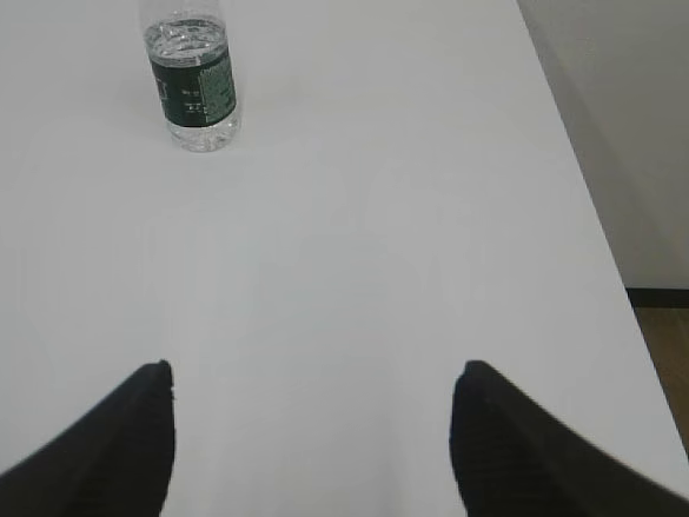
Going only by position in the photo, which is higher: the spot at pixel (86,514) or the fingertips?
The fingertips
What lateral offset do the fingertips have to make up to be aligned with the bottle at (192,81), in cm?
Left: 7.7 cm
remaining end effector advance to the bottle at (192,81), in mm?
Roughly 335 mm
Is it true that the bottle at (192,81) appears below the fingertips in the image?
No
